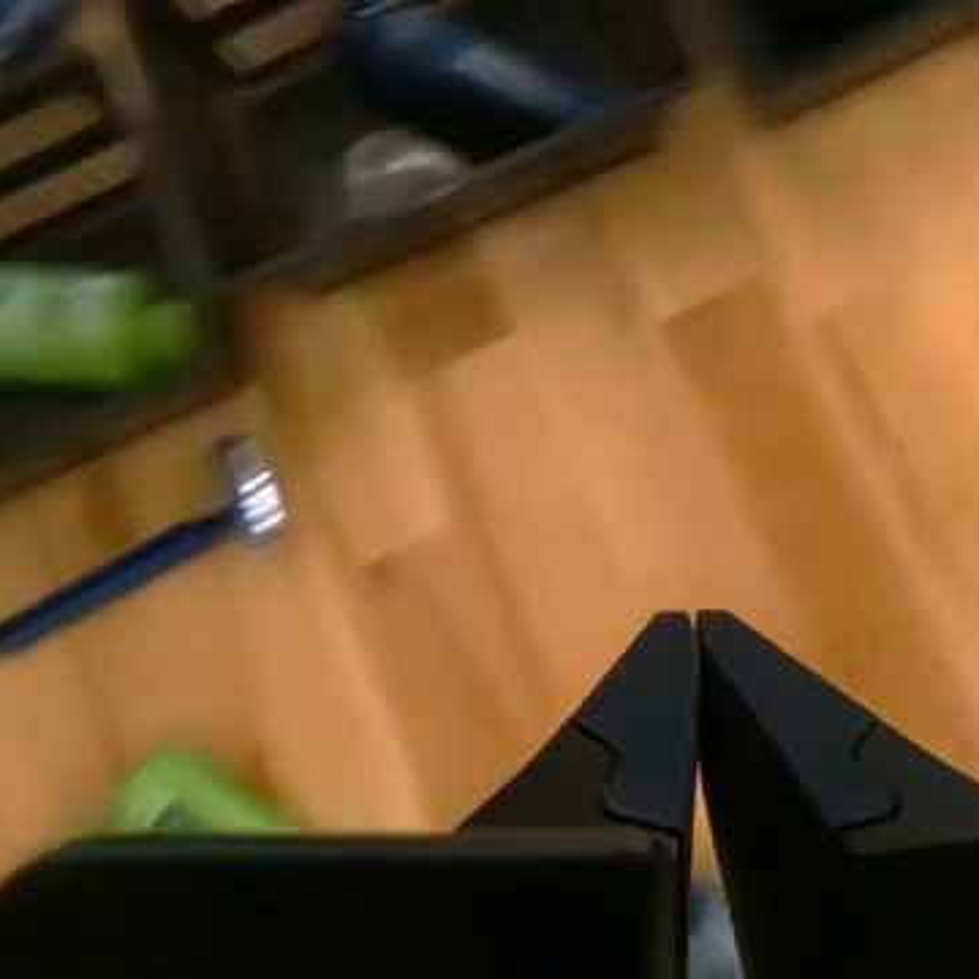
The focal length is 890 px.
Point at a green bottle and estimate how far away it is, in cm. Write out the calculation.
Location: (9, 324)
Edge pixels: (46, 385), (52, 268)
Size in pixels = √((52 - 46)² + (385 - 268)²) = 117 px
Actual size ≈ 3.8 cm
Depth = focal length × actual size / size in pixels = 890 × 3.8 / 117 = 28.9 cm
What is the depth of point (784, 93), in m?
0.254
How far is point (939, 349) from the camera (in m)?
0.275
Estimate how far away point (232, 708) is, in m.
0.285
